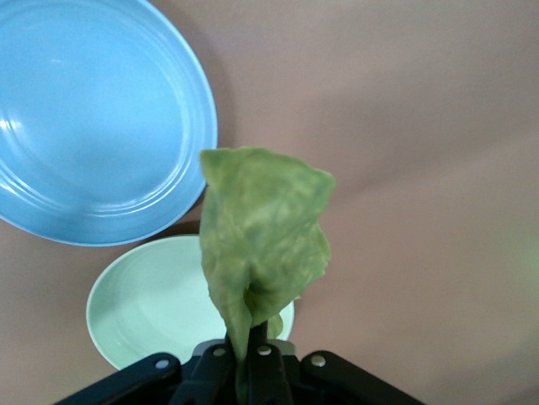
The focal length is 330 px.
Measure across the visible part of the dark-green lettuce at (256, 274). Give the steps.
Actual span ≈ 4.7 cm
Edge pixels: (204, 274), (320, 275)
Apparent span = √((320 - 204)² + (275 - 274)²) = 116 px
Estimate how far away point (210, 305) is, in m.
0.328
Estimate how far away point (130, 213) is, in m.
0.276
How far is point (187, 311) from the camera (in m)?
0.332
